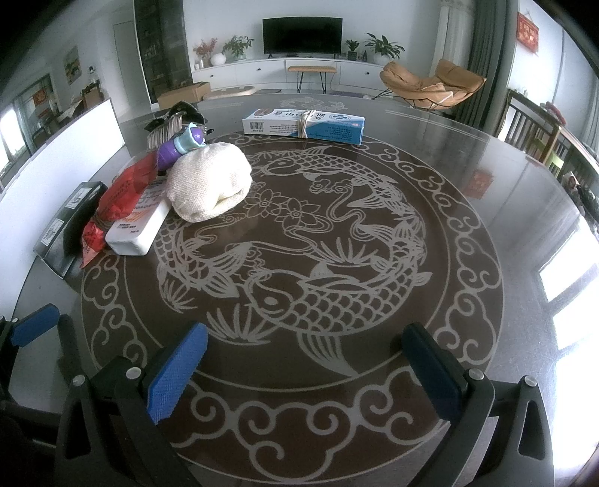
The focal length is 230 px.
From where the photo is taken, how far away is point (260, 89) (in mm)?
2121

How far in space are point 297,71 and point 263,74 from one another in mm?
436

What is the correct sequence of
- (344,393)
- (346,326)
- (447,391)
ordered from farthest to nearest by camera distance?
(346,326) → (344,393) → (447,391)

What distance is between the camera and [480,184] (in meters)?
0.205

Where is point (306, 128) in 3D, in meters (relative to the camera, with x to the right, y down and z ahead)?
(0.004, -0.142, 0.225)

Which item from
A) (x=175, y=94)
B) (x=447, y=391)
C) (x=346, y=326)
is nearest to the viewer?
(x=447, y=391)

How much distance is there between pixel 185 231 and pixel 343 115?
0.209m

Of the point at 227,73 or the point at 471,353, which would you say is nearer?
the point at 471,353

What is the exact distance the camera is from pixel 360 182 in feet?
0.613

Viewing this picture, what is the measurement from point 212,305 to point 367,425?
0.339 feet

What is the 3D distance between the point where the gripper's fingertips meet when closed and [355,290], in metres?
0.034

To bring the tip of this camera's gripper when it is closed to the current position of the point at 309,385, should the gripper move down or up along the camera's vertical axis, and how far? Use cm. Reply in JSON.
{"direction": "down", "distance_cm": 2.4}

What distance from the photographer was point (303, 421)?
3.40 inches

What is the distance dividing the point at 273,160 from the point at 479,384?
226mm

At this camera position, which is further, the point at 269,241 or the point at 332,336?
the point at 269,241

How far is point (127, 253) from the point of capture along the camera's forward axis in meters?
0.139

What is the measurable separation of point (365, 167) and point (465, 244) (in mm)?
115

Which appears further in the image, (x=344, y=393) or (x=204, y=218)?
(x=204, y=218)

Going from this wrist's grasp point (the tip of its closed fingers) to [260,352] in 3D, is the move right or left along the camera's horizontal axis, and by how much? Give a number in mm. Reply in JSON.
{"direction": "left", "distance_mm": 23}

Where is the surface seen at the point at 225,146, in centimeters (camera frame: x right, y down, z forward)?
(-5.7, -8.1, 14.7)

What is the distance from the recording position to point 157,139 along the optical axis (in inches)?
6.77

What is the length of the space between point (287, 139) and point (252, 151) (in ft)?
0.142

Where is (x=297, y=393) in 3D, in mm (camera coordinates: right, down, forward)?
(-3, 64, 95)

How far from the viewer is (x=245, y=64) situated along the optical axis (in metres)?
1.901

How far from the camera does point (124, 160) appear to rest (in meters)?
0.250

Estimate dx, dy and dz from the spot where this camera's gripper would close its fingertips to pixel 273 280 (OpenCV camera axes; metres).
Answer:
(-0.018, -0.024, 0.002)

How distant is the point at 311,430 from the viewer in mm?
84
